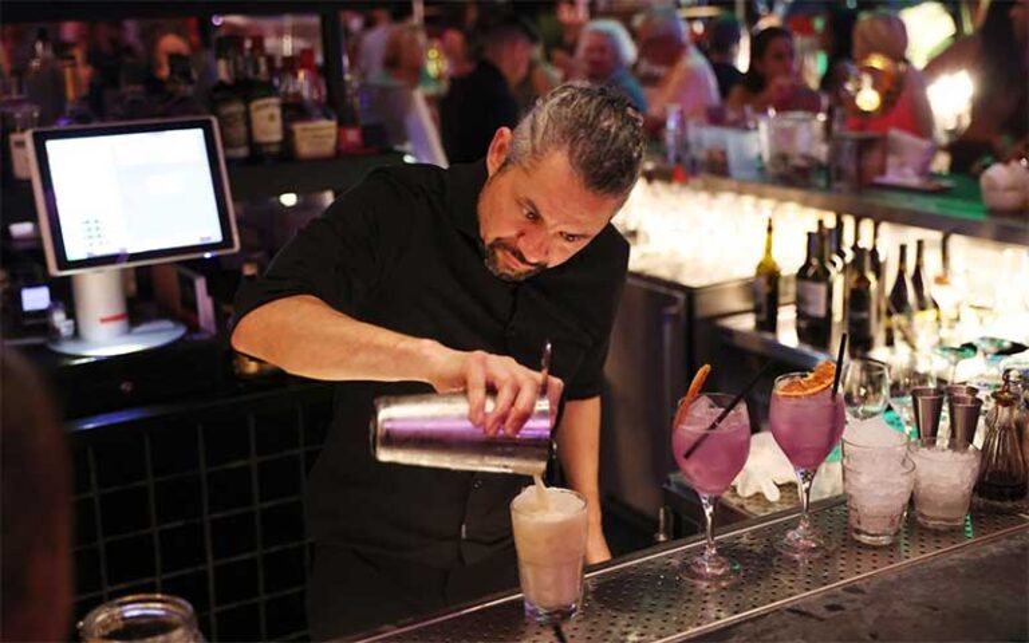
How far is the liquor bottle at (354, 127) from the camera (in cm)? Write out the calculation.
Endpoints: (344, 52), (351, 153)
Real size ≈ 36.2 cm
Apparent size = √((351 − 344)² + (153 − 52)²) = 101 px
Focal length ≈ 1210 px
Distance = focal length × real size ÷ apparent size = 1210 × 36.2 ÷ 101 = 433.7 cm
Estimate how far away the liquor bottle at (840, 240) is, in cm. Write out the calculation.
Endpoints: (843, 214), (841, 267)
Real size ≈ 18.1 cm
Apparent size = √((843 − 841)² + (267 − 214)²) = 53 px
Distance = focal length × real size ÷ apparent size = 1210 × 18.1 ÷ 53 = 413.2 cm
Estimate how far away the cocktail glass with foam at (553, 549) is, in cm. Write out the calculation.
Endpoints: (536, 477), (552, 621)
Real size ≈ 18.2 cm
Apparent size = √((552 − 536)² + (621 − 477)²) = 145 px
Distance = focal length × real size ÷ apparent size = 1210 × 18.2 ÷ 145 = 151.9 cm
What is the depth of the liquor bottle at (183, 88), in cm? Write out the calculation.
Endpoints: (182, 53), (182, 116)
Real size ≈ 20.2 cm
Apparent size = 116 − 53 = 63 px
Distance = focal length × real size ÷ apparent size = 1210 × 20.2 ÷ 63 = 388.0 cm
